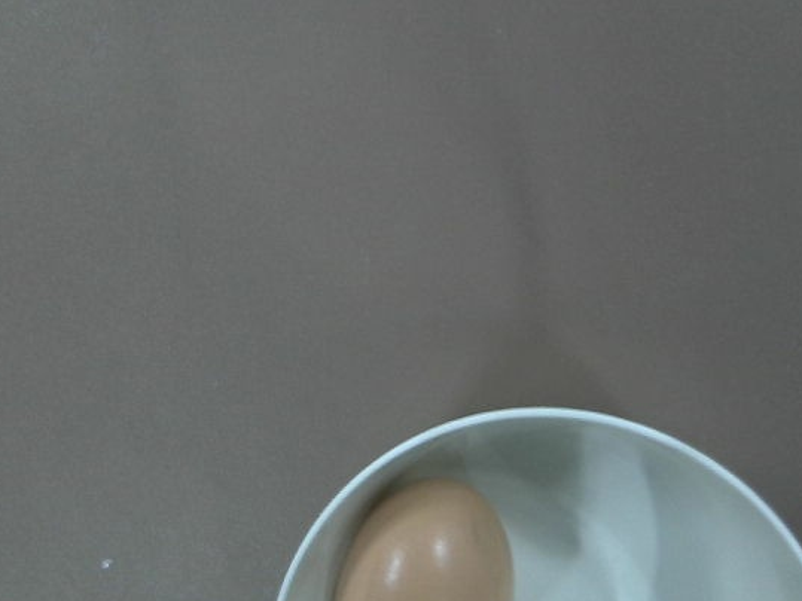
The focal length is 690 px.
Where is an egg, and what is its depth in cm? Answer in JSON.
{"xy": [427, 557], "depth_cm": 15.7}
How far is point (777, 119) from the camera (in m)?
0.179
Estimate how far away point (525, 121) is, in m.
0.186
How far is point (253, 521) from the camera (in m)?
0.198
